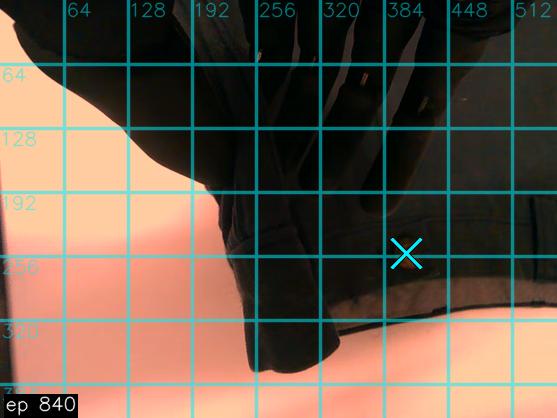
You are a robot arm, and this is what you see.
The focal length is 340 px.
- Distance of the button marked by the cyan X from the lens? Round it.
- Approximately 21 cm.
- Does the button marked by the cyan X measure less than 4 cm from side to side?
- Yep.
